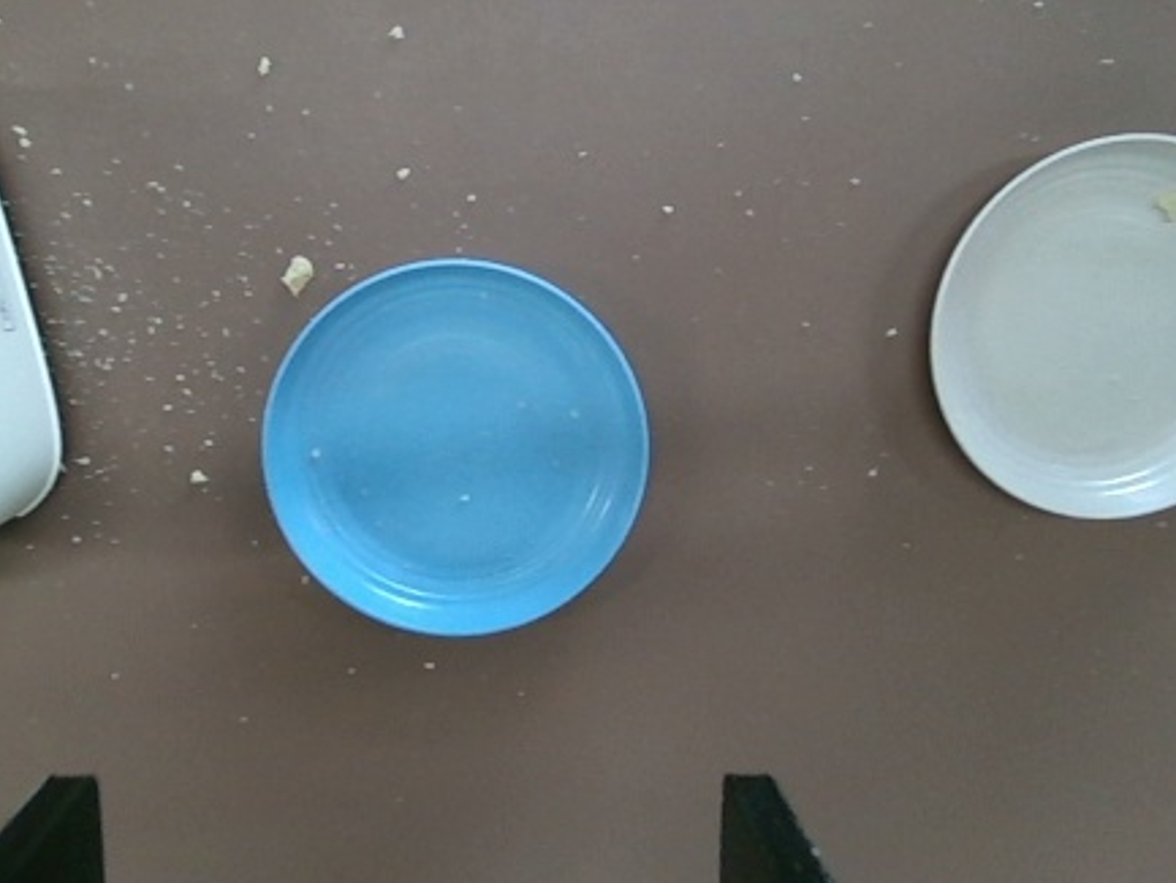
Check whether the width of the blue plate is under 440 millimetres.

Yes

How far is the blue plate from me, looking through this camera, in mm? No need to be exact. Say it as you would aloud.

Five hundred fifty-five millimetres

